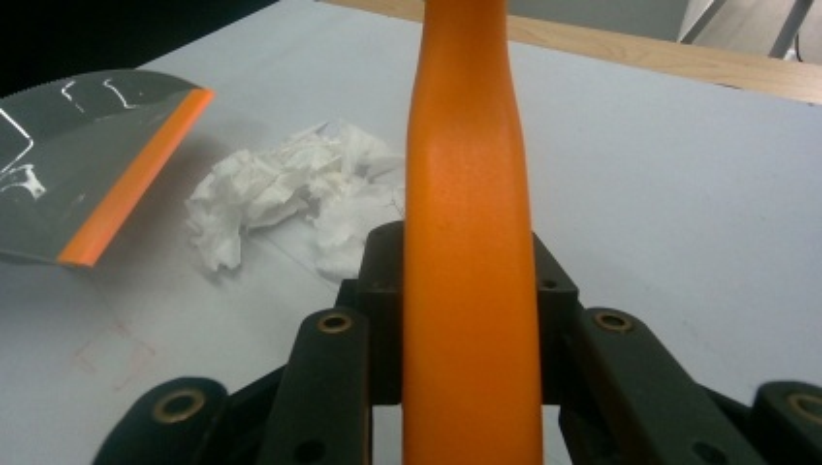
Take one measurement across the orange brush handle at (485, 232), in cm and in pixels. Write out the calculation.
True span ≈ 2.2 cm
Endpoints: (406, 232), (530, 232)
Apparent span = 530 - 406 = 124 px
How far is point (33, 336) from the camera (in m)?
0.238
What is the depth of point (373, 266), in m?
0.088
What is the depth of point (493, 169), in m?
0.078
